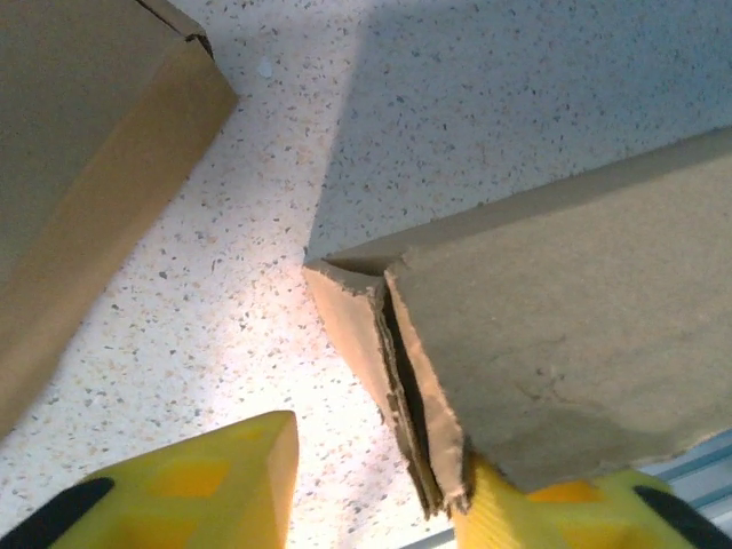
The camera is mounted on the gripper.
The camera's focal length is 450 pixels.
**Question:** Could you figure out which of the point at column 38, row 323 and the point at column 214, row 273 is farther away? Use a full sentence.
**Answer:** Of the point at column 38, row 323 and the point at column 214, row 273, the camera is farther from the point at column 214, row 273.

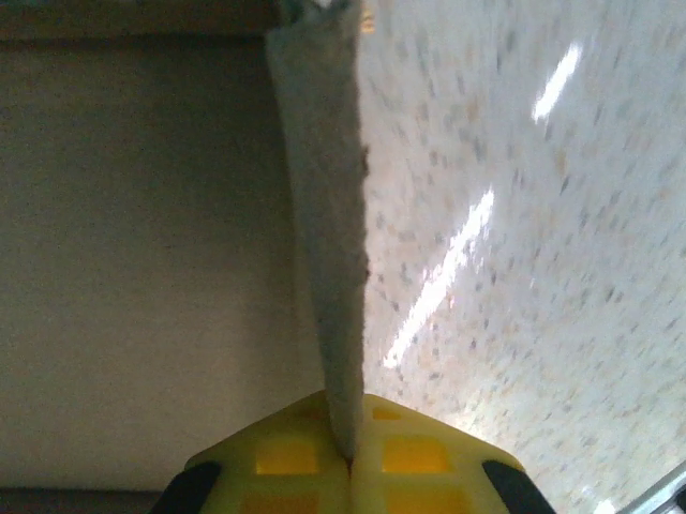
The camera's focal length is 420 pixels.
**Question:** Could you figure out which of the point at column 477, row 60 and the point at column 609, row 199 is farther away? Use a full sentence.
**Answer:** Of the point at column 477, row 60 and the point at column 609, row 199, the camera is farther from the point at column 609, row 199.

